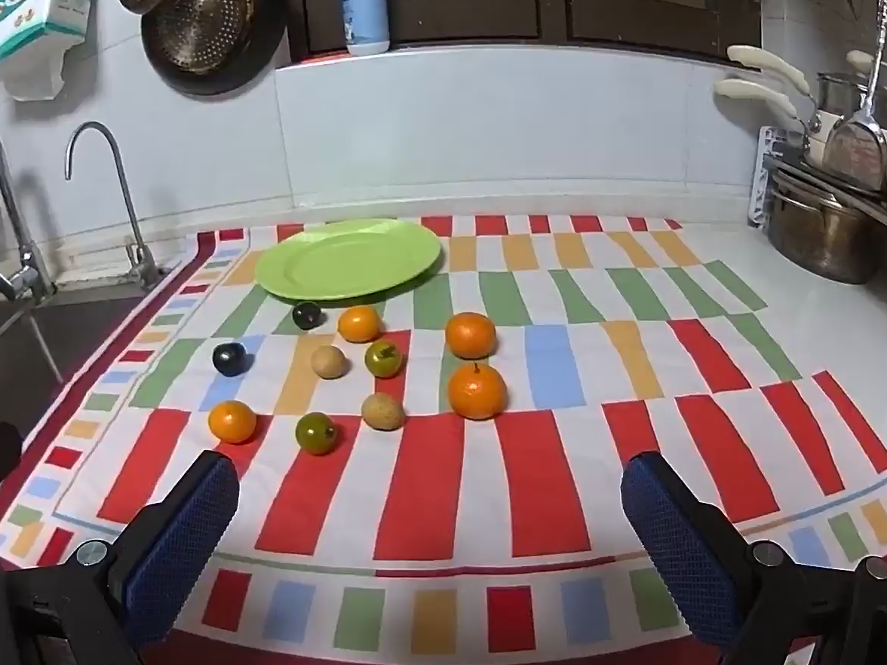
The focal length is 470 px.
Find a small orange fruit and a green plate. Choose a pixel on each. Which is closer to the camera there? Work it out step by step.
Small orange fruit: pixel (476, 387), depth: about 30.6 cm
Green plate: pixel (354, 258), depth: about 55.6 cm
Depths: 30.6 < 55.6
Closer: small orange fruit
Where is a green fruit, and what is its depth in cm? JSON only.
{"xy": [317, 435], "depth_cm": 28.9}
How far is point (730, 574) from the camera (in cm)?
5.6
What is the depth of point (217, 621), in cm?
18.7
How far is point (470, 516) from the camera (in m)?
0.248
